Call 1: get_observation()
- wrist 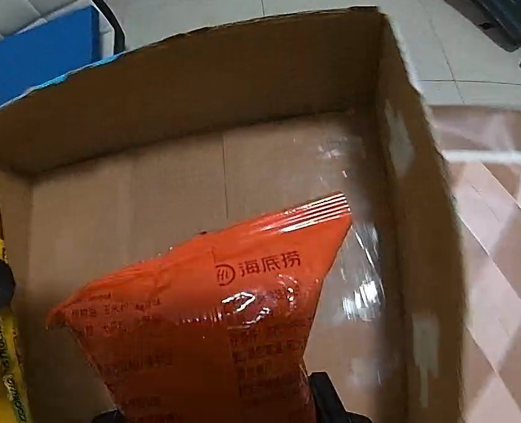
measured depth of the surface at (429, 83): 41.5 inches.
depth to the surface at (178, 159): 11.3 inches.
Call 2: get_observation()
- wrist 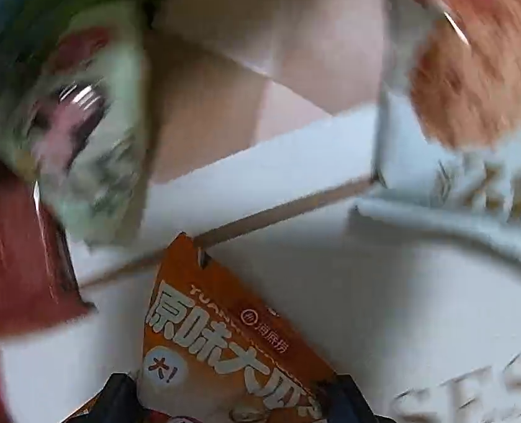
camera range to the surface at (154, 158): 5.2 inches.
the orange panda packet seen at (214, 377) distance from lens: 4.5 inches.
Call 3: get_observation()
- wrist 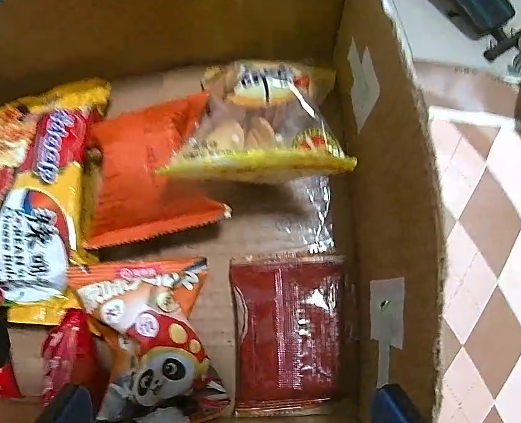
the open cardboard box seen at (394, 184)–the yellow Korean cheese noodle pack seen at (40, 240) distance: 8.2 inches.
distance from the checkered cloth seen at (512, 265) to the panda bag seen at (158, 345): 10.1 inches.
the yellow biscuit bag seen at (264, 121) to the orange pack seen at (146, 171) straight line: 2.9 inches.
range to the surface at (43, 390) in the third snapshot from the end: 10.1 inches.
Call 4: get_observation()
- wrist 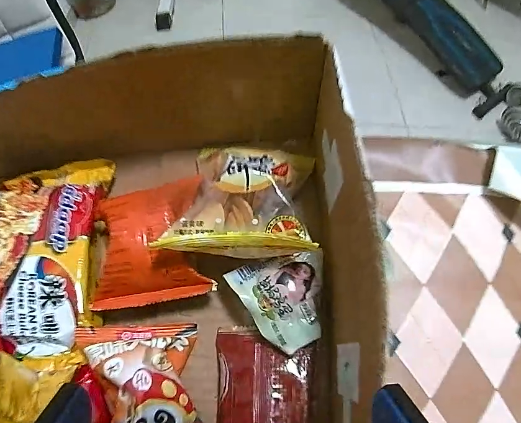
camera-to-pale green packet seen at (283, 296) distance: 10.1 inches.
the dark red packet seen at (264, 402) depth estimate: 9.4 inches.
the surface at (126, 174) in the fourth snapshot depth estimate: 12.7 inches.
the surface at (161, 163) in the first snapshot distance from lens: 11.3 inches.
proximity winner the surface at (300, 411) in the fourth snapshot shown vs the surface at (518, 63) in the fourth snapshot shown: The surface at (300, 411) in the fourth snapshot shown.
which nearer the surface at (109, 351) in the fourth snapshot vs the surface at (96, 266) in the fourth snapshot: The surface at (109, 351) in the fourth snapshot.
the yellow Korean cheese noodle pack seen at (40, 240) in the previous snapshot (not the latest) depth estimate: 8.5 inches.
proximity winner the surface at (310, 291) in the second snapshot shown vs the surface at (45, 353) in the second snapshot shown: The surface at (310, 291) in the second snapshot shown.
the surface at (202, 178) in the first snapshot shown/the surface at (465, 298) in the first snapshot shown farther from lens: The surface at (202, 178) in the first snapshot shown.
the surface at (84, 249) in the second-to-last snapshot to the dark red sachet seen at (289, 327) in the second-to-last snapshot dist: 5.5 inches.
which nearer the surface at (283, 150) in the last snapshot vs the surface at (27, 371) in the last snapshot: The surface at (27, 371) in the last snapshot.
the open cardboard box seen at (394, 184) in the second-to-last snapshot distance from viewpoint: 7.0 inches.
